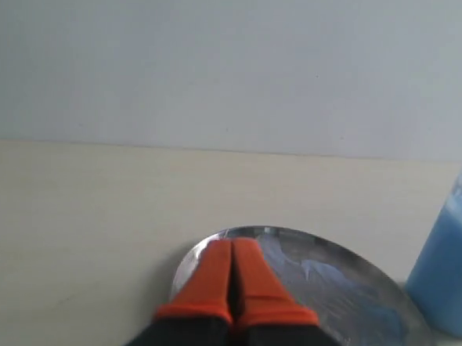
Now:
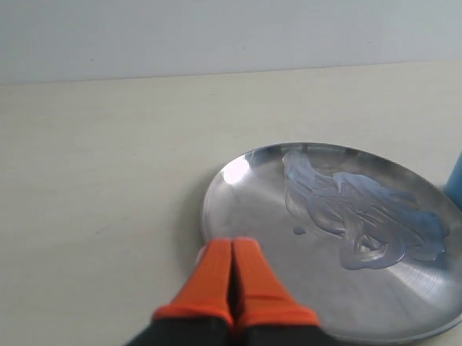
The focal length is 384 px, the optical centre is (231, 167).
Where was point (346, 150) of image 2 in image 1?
[315, 239]
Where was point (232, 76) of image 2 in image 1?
[213, 155]
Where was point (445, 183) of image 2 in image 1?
[405, 281]
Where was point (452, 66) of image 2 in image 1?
[415, 169]
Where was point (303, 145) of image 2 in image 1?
[275, 230]
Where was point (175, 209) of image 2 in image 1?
[144, 283]
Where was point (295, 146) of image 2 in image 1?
[267, 230]
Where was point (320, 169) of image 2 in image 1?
[290, 255]
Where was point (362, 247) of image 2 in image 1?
hidden
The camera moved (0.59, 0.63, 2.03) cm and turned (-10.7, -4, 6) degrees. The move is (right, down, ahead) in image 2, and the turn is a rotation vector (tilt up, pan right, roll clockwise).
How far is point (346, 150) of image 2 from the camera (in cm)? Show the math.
Match in image 1: (315, 239)
Lens distortion: small
Corrected for the turn = (315, 239) rotated by (10.7, 4, -6) degrees = (345, 157)
Shift in y = 157 - 150 = 7 px, too small to triangulate
Estimated depth ≈ 46.4 cm
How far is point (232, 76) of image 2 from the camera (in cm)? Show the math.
Match in image 1: (213, 155)
Lens distortion: small
Corrected for the turn = (213, 155) rotated by (10.7, 4, -6) degrees = (235, 83)
Shift in y = 83 - 76 = 7 px, too small to triangulate
Estimated depth ≈ 67.8 cm
